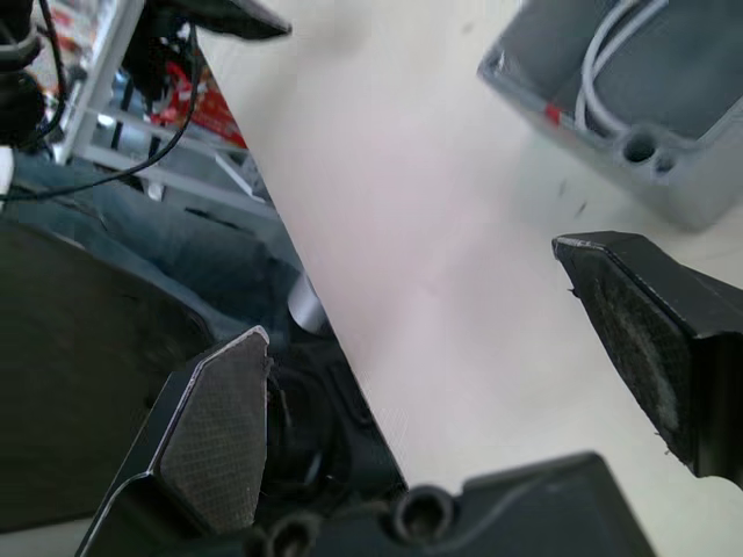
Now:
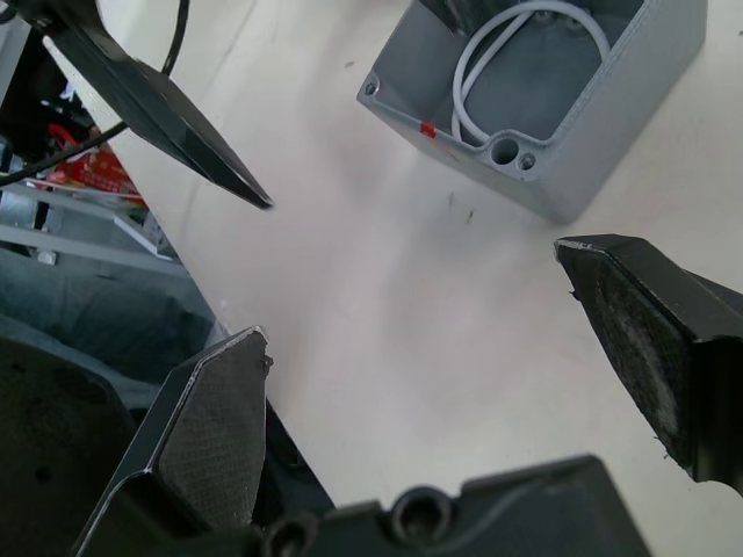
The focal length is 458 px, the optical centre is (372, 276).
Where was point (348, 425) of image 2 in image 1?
[423, 402]
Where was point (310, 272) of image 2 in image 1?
[403, 244]
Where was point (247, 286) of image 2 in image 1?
[339, 249]
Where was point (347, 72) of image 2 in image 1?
[467, 39]
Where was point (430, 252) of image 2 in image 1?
[531, 241]
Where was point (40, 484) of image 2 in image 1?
[146, 406]
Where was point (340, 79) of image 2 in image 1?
[457, 42]
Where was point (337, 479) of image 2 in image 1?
[405, 452]
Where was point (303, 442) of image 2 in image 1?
[377, 410]
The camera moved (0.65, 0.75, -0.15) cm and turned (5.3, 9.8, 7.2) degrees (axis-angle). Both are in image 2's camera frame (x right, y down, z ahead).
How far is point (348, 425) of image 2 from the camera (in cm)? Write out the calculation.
Match in image 1: (423, 402)
Lens distortion: small
Corrected for the turn = (423, 402) rotated by (-5.3, -9.8, -7.2) degrees = (363, 445)
Disparity in y = 445 - 425 = 20 px
Pixels from centre = 445 - 276 = 169 px
Depth = (focal length * move down - pixels from centre * move ahead) / disparity = (458 * 0.75 - 169 * (-0.15)) / 20 = (343.5 - (-25.35)) / 20 = 368.85 / 20 = 18.4 cm
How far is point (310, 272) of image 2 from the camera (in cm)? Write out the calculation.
Match in image 1: (403, 244)
Lens distortion: small
Corrected for the turn = (403, 244) rotated by (-5.3, -9.8, -7.2) degrees = (323, 288)
Disparity in y = 288 - 272 = 16 px
Pixels from centre = 288 - 276 = 12 px
Depth = (focal length * move down - pixels from centre * move ahead) / disparity = (458 * 0.75 - 12 * (-0.15)) / 16 = (343.5 - (-1.8)) / 16 = 345.3 / 16 = 21.6 cm
